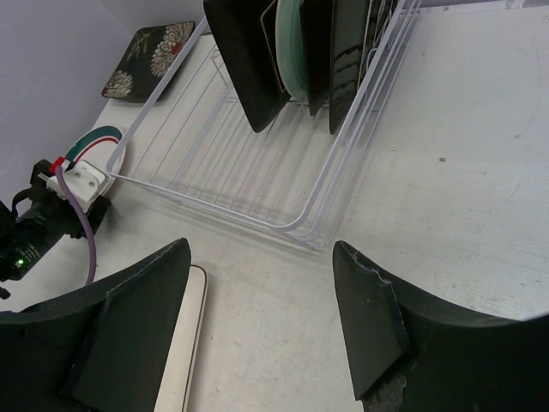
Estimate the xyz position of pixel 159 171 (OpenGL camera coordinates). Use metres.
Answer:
(-0.198, 0.068, -0.575)

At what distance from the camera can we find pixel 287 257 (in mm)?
404

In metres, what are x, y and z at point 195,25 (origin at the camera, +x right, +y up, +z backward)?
(-0.162, 0.376, -0.676)

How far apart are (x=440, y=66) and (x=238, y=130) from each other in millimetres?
294

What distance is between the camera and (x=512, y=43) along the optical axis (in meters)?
0.39

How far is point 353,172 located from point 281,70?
0.14m

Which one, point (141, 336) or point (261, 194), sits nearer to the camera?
point (141, 336)

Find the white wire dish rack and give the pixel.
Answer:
[256, 163]

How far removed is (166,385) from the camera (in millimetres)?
394

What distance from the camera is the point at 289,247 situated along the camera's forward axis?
40.9 cm

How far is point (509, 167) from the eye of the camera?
1.104 ft

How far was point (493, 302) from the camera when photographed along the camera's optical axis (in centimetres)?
29.7

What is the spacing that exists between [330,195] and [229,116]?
0.793 ft

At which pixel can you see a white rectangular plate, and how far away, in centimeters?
(185, 343), 40.2 centimeters

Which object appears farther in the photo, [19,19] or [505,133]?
[19,19]

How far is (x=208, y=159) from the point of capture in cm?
53.4

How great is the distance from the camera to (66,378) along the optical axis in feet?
0.21

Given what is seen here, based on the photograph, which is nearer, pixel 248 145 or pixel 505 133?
pixel 505 133

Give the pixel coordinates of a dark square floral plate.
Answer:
[150,55]

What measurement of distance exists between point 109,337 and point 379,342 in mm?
67
